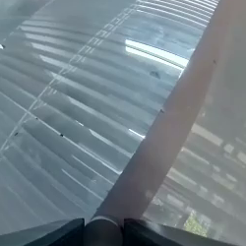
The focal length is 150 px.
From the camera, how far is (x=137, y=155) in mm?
113

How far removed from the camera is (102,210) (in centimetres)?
9.8

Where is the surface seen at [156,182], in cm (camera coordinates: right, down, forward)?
(2.7, 4.4, 10.6)

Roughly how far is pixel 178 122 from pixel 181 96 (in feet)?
0.088

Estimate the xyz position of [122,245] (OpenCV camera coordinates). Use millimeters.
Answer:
(2, 85, 83)

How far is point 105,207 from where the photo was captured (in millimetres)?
97

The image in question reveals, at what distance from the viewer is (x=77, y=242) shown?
7.7 cm

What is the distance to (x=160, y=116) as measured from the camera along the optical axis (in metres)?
0.128

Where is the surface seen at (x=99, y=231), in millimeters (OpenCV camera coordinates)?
(-15, 76, 87)

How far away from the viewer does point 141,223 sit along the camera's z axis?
0.077m

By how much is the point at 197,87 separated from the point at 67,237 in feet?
0.535

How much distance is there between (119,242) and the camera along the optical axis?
0.279 ft

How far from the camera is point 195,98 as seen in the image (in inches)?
5.36

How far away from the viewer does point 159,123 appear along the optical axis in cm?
12.5
